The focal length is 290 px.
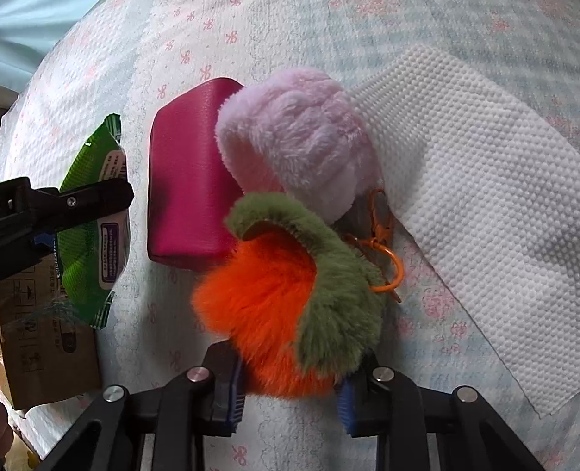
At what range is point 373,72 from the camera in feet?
0.444

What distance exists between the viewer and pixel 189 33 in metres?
0.197

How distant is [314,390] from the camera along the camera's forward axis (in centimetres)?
8.0

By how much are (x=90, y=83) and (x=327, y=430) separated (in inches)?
17.07

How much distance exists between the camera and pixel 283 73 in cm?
9.4

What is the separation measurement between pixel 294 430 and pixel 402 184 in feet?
0.455

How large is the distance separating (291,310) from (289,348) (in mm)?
12

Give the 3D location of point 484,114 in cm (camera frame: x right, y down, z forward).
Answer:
(9.8, -6.2, 10.9)

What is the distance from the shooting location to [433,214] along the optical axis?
0.117 meters

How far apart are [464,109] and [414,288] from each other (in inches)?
3.68

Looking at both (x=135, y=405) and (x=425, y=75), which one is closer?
(x=135, y=405)

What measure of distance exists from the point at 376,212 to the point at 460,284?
5.2 centimetres

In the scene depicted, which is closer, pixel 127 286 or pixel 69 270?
pixel 69 270

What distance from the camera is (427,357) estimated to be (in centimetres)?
11.1

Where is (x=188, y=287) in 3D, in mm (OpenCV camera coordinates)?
(-62, 32, 164)

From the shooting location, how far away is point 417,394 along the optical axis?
0.210 feet

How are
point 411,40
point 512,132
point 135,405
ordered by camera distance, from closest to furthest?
point 135,405, point 512,132, point 411,40

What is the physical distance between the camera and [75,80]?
0.293 m

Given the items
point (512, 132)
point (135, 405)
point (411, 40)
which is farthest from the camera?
point (411, 40)

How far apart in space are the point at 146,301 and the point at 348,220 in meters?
0.147

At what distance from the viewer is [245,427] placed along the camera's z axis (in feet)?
0.454

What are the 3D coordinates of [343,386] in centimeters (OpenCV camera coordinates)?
(1.6, 4.5, 7.6)

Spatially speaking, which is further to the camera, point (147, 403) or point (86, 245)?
point (86, 245)
